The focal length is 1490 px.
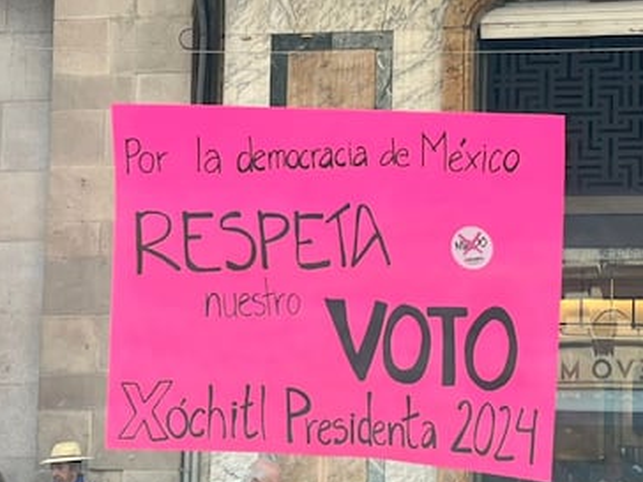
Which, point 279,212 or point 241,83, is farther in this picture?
point 241,83

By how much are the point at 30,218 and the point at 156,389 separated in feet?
18.5

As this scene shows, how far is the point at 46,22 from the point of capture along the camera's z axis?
10.1 metres

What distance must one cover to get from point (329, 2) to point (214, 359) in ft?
17.0

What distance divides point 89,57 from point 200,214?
18.0 ft

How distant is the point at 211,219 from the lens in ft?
14.8

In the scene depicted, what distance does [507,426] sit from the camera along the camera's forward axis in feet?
13.9

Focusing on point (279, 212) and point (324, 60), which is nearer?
point (279, 212)

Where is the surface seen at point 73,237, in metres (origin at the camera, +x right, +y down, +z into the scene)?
(-1.56, -0.02, 9.55)

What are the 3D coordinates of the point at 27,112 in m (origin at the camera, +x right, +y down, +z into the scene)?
(-1.94, -0.85, 10.00)

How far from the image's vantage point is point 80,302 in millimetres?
9486

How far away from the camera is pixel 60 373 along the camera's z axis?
31.1 feet

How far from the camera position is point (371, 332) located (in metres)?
4.40

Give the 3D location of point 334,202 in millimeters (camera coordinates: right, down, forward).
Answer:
(40, -116, 4438)

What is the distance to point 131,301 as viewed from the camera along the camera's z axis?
178 inches

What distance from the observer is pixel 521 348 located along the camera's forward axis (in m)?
4.24

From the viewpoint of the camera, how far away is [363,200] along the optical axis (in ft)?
14.5

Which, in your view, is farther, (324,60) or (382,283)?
(324,60)

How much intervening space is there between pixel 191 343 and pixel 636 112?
524 centimetres

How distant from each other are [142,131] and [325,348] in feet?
2.80

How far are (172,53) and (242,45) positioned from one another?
52 cm
